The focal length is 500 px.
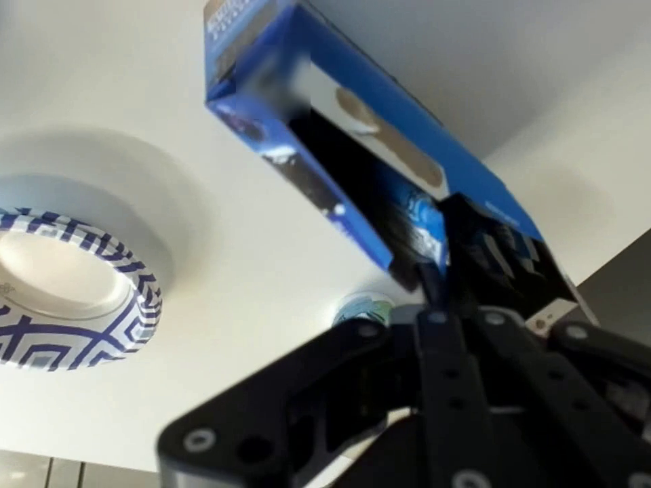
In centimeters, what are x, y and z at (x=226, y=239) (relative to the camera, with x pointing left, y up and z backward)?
(7.3, 0.3, -37.1)

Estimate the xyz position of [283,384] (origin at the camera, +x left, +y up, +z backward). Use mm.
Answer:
(8, -28, -100)

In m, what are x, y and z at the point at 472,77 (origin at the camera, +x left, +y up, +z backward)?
(-0.091, 0.103, -0.306)

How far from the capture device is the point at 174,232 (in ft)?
1.19

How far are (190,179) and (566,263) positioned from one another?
31.9 centimetres

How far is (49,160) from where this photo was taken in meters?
0.32

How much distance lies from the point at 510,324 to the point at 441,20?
218 mm

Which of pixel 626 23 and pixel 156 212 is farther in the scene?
pixel 156 212

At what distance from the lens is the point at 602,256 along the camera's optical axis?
0.42 metres

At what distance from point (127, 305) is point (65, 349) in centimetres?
6.2

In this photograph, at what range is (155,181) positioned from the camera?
0.33 m

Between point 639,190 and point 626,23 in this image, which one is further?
point 639,190

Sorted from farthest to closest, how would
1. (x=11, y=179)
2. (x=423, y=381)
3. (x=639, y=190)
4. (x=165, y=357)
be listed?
(x=165, y=357) → (x=639, y=190) → (x=11, y=179) → (x=423, y=381)

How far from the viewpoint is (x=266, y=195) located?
0.35 metres

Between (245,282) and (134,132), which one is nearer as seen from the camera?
(134,132)

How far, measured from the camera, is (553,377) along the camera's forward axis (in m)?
0.09

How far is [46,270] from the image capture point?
1.213ft

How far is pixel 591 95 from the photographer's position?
12.70 inches

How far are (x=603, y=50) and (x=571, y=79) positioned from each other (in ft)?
0.08

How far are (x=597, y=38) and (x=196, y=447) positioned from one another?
325 millimetres

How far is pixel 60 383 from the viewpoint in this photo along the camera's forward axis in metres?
0.46

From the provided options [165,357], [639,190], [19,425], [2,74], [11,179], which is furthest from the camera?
[19,425]
